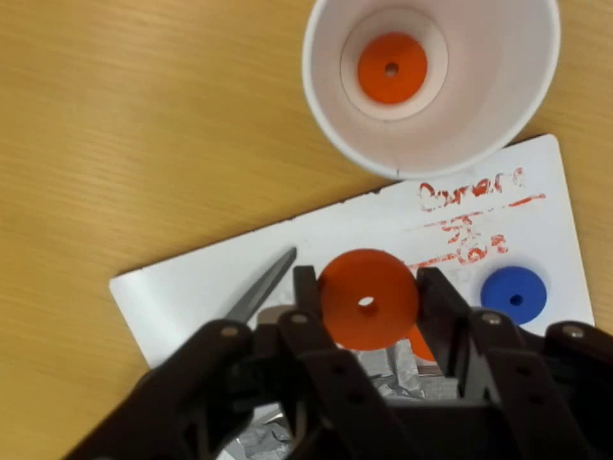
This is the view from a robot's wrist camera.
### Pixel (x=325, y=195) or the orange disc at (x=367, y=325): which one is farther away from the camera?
Pixel (x=325, y=195)

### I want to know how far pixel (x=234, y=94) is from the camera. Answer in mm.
284 mm

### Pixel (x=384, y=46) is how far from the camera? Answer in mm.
261 mm

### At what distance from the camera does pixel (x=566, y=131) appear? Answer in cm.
28.1 cm

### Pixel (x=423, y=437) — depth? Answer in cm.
8.8 cm

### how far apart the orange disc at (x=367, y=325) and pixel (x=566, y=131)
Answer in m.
0.197 m

